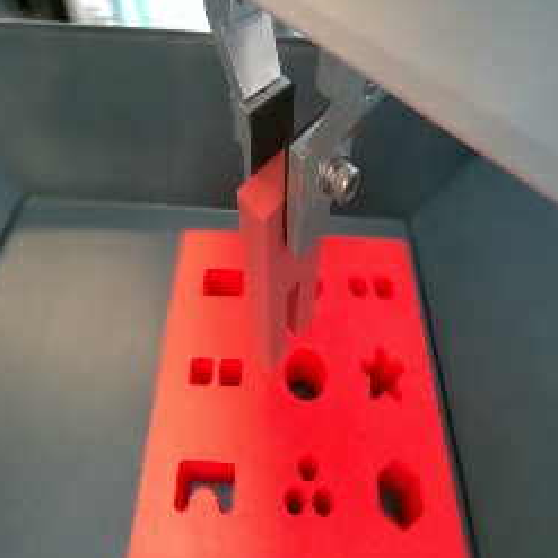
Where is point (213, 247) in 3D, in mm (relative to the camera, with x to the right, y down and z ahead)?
(-66, -24, 351)

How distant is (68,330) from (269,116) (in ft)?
1.040

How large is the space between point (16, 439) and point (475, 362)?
1.382ft

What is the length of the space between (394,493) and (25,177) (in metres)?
0.484

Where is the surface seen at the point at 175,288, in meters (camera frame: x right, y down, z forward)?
(-0.097, 0.006, 0.327)

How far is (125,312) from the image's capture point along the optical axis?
368mm

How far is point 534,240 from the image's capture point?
32.6 centimetres

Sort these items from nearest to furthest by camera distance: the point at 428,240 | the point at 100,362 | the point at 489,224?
the point at 100,362 < the point at 489,224 < the point at 428,240

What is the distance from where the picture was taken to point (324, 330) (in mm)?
315

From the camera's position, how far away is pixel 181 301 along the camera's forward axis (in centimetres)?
32.0

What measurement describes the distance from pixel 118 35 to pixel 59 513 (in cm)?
33.5

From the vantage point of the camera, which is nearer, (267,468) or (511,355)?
(267,468)

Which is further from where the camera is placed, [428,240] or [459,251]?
[428,240]

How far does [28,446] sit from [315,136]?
332mm

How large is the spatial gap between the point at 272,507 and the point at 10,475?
0.229 m

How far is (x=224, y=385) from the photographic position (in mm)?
304

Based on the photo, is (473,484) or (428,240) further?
(428,240)

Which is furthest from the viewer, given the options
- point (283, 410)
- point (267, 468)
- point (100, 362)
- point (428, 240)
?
point (428, 240)

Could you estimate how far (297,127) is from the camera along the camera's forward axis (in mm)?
396

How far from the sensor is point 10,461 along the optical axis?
0.295m

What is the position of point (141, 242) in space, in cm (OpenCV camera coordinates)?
(-16.3, -3.2, 41.1)

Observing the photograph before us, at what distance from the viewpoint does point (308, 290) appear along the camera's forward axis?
0.643 feet

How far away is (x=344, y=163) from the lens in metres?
0.115
